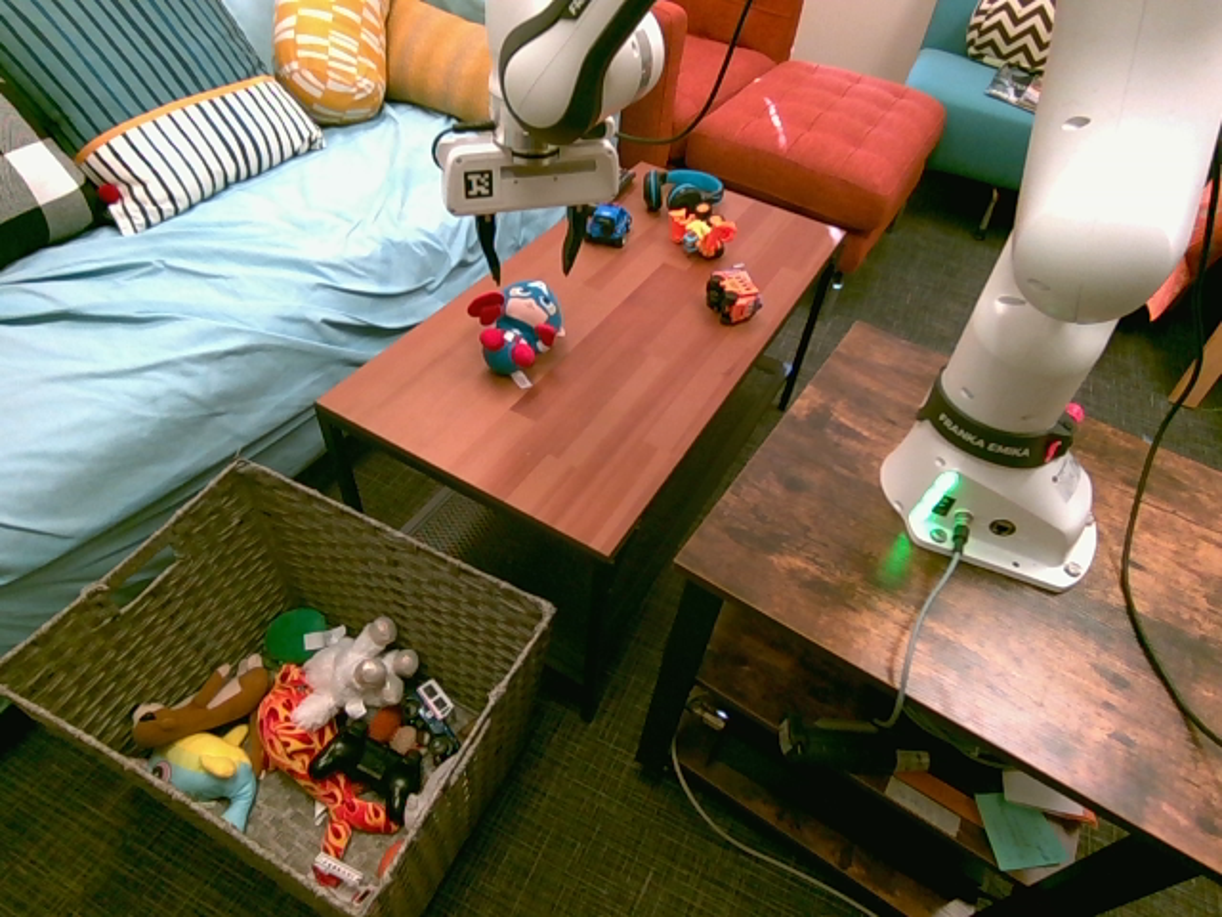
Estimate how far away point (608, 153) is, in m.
0.828
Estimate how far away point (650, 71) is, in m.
0.701
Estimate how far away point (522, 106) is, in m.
0.642
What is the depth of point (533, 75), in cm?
62.2
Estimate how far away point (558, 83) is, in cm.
61.9
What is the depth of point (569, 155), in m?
0.817
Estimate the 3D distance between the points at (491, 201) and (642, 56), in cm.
23.3
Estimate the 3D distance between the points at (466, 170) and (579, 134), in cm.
19.0
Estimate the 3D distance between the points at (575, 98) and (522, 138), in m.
0.161
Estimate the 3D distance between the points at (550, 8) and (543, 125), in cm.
8.7
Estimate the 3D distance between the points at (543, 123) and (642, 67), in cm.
11.9
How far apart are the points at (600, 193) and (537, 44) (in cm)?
26.0
